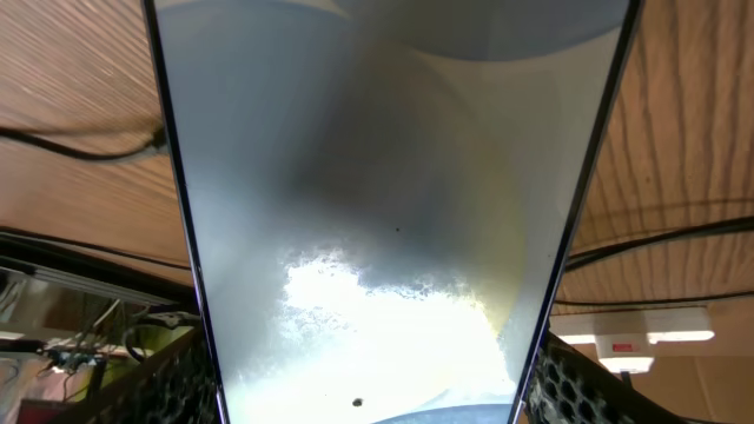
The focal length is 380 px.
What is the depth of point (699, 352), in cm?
63.4
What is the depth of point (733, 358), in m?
0.65
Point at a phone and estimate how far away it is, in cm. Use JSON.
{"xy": [385, 123], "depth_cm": 6.2}
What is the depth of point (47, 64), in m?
0.14
